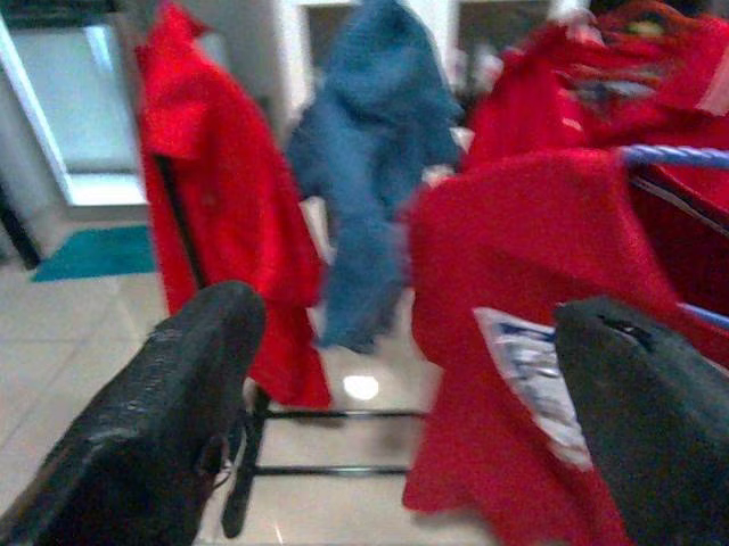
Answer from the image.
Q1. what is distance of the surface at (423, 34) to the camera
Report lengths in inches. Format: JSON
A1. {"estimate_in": 19.9}

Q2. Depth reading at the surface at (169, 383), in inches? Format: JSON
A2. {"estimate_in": 2.5}

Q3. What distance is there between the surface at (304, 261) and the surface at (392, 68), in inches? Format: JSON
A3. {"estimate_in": 10.4}

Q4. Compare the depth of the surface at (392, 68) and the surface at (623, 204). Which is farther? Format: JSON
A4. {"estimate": "surface at (392, 68)"}

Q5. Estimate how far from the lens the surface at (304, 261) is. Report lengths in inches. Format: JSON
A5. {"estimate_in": 24.6}

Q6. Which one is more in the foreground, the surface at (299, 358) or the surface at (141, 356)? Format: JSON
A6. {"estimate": "surface at (141, 356)"}

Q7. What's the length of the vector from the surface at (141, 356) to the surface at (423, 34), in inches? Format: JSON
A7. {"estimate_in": 20.6}

